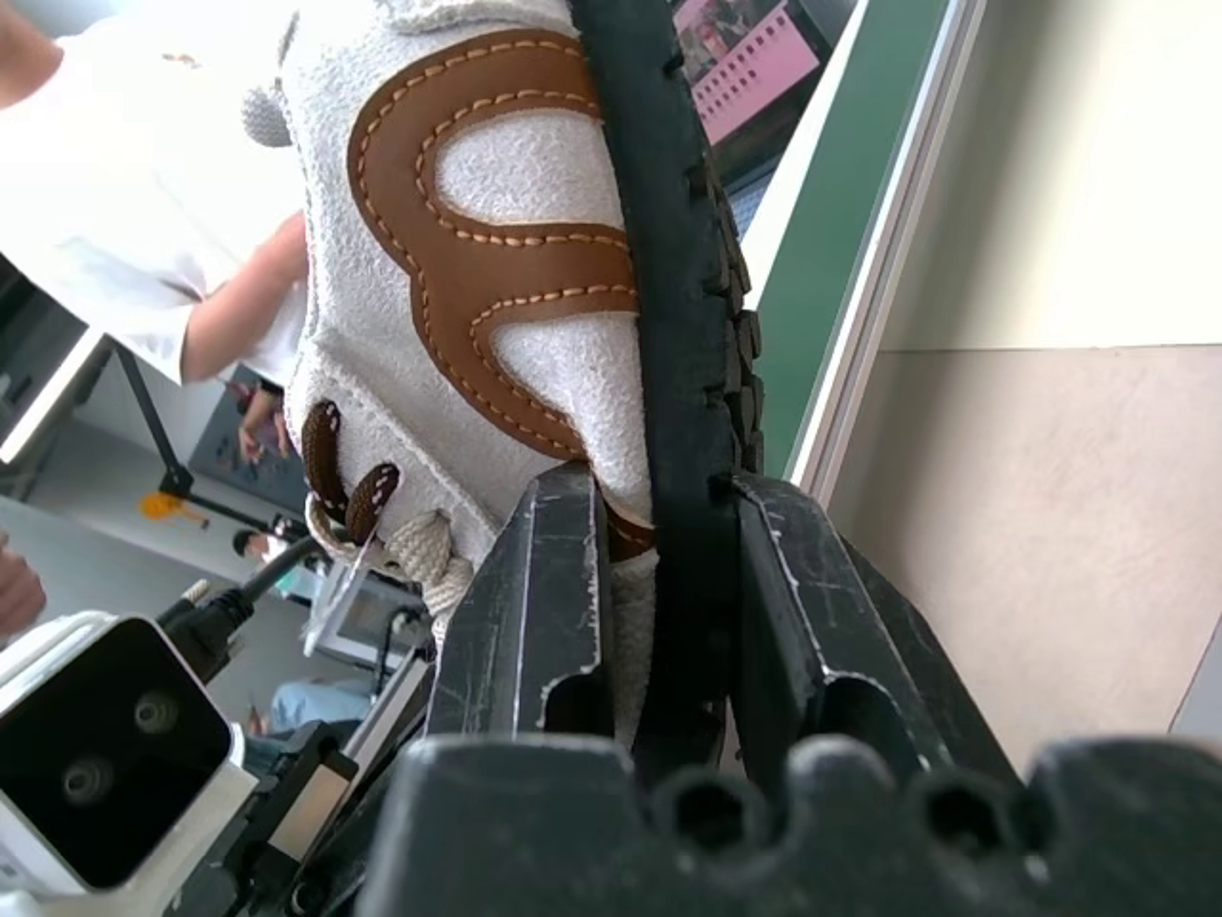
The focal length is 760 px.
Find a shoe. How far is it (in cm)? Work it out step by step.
Pixel: (468, 362)
Endpoints: (287, 391), (751, 328)
Size in the image = sqrt((751 - 287)^2 + (391 - 328)^2) = 468 px
Real size: about 6.5 cm
Depth = focal length * real size / size in the image = 760 * 6.5 / 468 = 10.6 cm
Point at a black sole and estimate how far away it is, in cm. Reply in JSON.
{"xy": [697, 333], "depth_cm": 9.3}
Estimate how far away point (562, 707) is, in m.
0.06
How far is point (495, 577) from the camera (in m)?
0.08
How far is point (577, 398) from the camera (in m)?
0.10
